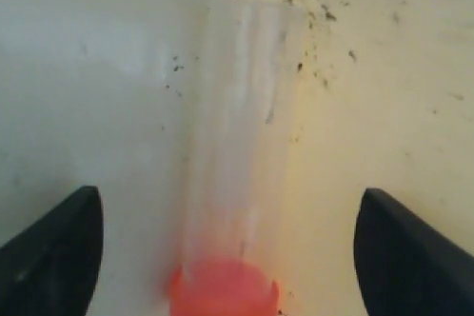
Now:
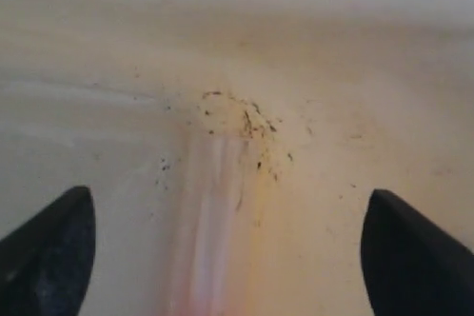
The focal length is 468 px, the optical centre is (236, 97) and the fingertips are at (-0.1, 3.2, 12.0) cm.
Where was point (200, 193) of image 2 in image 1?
[221, 100]
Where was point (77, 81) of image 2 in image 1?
out of view
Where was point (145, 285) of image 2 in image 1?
[153, 213]
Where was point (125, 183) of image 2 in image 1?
[124, 87]
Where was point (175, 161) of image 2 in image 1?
[189, 58]
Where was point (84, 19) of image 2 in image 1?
out of view
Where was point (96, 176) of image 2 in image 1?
[86, 79]
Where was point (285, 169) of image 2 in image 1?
[341, 73]
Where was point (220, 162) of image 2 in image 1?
[245, 60]
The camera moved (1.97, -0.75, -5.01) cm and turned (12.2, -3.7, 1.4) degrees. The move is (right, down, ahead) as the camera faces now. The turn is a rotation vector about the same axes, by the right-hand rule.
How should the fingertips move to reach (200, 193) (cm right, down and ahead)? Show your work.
Same point in image 1: (221, 100)
Lens distortion: small
With the camera's turn undone = (221, 100) rotated by (-12.2, 3.7, -1.4) degrees = (253, 201)
Shift in x = 253 − 200 = 53 px
Pixels from centre = 253 − 236 = 17 px
Depth = (focal length × move right − pixels from centre × move ahead) / shift = (468 × 1.97 − 17 × (-5.01)) / 53 = (921.96 − (-85.17)) / 53 = 1007.13 / 53 = 19.0 cm
Right of the camera = (x − centre x) × depth / focal length = (200 − 236) × 19.0 / 468 = -1.5 cm
Down from the camera = (y − centre y) × depth / focal length = (193 − 97) × 19.0 / 468 = 3.9 cm
Offset = (right, down, depth) − fingertips = (-1.5, 3.9, 19.0) − (-0.1, 3.2, 12.0) = (-1.4, 0.7, 7.0) cm
Between the fingers? no
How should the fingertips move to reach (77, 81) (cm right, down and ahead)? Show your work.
Same point in image 1: out of view, so can't triangulate
Estimated depth ≈ 17.1 cm
Right of the camera = (x − centre x) × depth / focal length = (77 − 236) × 17.1 / 468 = -5.8 cm
Down from the camera = (y − centre y) × depth / focal length = (81 − 97) × 17.1 / 468 = -0.6 cm
Offset = (right, down, depth) − fingertips = (-5.8, -0.6, 17.1) − (-0.1, 3.2, 12.0) = (-5.7, -3.8, 5.1) cm
Between the fingers? no
